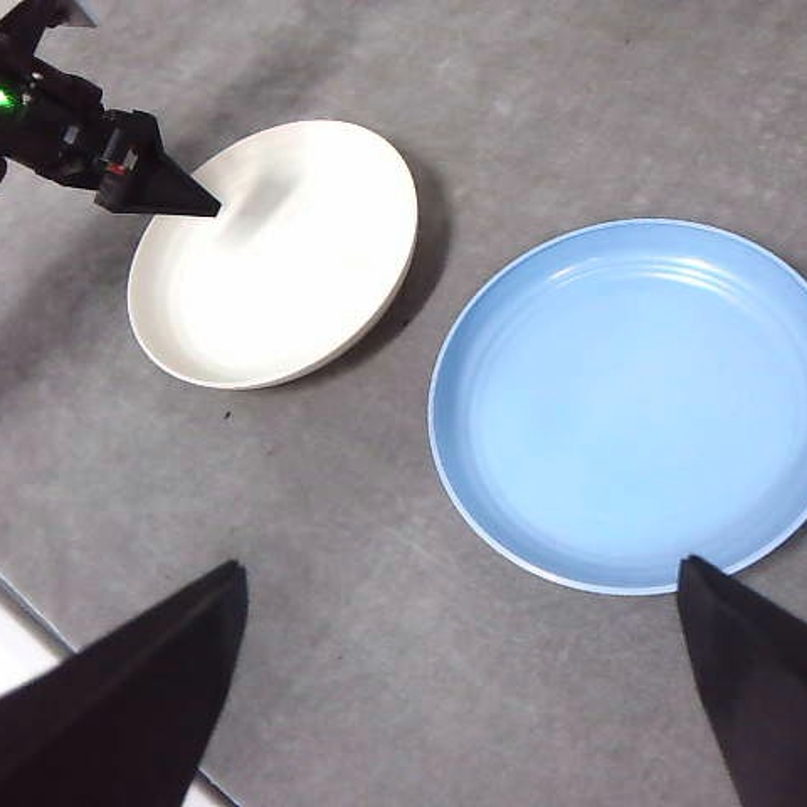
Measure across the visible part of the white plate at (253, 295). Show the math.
Actual size ≈ 19.6 cm
Opposite edges: (164, 368), (388, 143)
Size in pixels = sqrt((388 - 164)^2 + (368 - 143)^2) = 317 px
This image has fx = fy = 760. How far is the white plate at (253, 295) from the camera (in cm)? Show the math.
Distance from the camera = focal length * actual size / size in pixels = 760 * 19.6 / 317 = 47.0 cm
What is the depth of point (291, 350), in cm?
45.9
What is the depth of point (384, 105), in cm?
53.7
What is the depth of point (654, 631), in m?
0.342
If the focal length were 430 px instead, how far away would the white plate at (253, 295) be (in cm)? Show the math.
Distance from the camera = focal length * actual size / size in pixels = 430 * 19.6 / 317 = 26.6 cm
